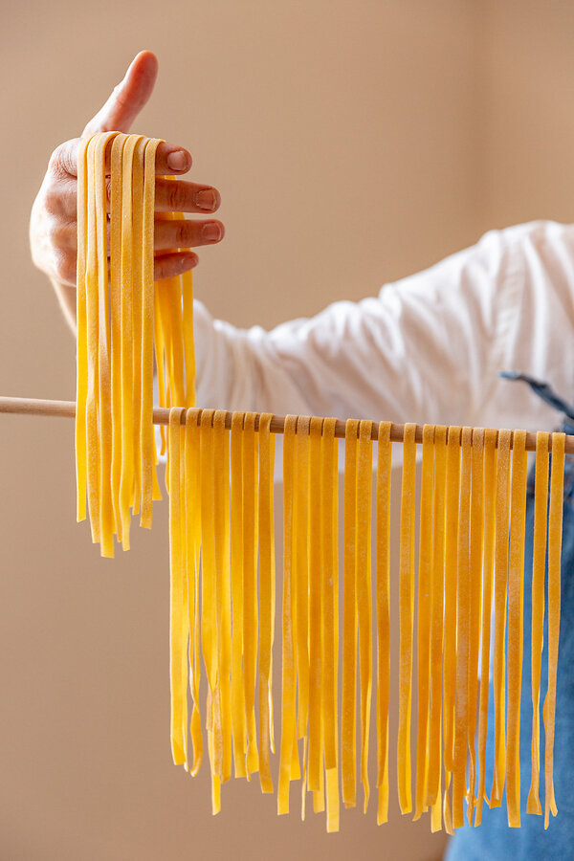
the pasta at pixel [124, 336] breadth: 0.062 metres
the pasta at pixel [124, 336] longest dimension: 0.230 metres
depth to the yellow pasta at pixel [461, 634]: 0.714 metres
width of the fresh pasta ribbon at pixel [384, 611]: 0.007 metres
